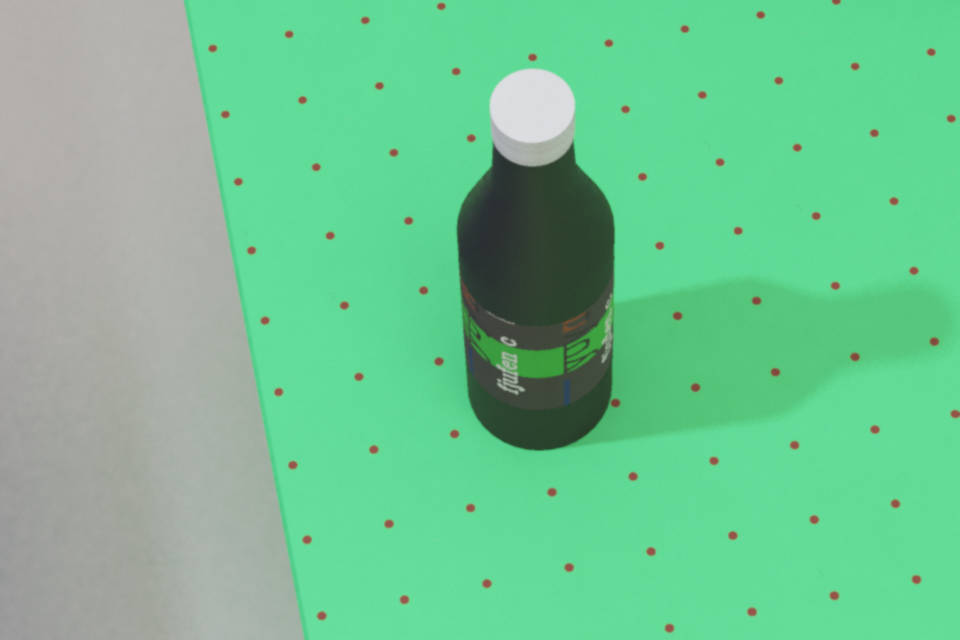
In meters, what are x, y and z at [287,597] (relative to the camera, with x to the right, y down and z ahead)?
(-0.114, 0.165, 2.072)

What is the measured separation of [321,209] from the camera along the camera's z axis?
148.0cm

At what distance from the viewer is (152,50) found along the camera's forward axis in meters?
2.243

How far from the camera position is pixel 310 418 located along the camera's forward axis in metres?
1.437

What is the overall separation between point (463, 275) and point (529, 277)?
0.040 metres

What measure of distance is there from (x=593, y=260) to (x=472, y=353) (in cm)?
9.6

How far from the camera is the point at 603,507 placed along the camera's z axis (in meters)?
1.416

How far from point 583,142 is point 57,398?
2.367 feet

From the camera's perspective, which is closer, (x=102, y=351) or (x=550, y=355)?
(x=550, y=355)

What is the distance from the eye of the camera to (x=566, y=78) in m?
1.505

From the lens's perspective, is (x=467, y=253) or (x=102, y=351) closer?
(x=467, y=253)

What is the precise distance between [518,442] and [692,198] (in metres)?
0.137

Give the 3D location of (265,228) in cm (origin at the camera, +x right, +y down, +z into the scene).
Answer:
(-9.1, -3.9, 147.7)

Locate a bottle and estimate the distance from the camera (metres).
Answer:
[536, 274], 1.295 metres

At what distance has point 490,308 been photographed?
4.342 ft

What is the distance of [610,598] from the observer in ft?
4.586

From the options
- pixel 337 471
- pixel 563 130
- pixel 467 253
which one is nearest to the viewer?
pixel 563 130

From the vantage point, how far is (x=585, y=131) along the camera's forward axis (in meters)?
1.493
